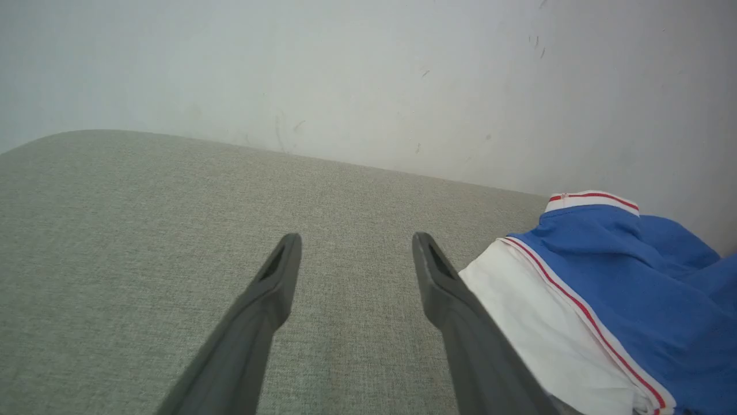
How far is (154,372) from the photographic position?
14.3 cm

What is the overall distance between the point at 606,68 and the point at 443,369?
22.41 inches

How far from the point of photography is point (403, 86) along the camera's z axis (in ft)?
1.57

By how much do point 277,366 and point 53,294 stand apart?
0.14 meters

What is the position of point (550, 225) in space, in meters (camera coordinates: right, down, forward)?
(0.176, 0.024, 0.269)

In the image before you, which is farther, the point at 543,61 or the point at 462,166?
the point at 462,166

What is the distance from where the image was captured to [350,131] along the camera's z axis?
1.712ft

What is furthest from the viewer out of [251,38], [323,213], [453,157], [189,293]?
[453,157]

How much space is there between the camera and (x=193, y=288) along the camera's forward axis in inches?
7.19

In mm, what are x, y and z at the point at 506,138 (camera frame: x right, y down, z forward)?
(268, -118, 539)

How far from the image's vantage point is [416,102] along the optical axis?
0.49 metres

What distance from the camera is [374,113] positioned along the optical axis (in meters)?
0.51

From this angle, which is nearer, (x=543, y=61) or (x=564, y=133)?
(x=543, y=61)

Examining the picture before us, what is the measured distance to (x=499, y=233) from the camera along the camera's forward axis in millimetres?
308

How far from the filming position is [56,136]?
13.71 inches

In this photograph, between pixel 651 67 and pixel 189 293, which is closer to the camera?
pixel 189 293

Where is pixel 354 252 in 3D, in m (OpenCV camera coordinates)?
(-0.009, 0.043, 0.236)

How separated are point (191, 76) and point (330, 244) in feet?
1.35

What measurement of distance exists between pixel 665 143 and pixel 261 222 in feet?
2.55

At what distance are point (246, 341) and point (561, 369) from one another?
0.689 ft

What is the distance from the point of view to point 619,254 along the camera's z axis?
0.23m

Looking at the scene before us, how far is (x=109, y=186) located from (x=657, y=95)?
82.6 cm

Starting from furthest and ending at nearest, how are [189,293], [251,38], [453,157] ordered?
[453,157] > [251,38] > [189,293]
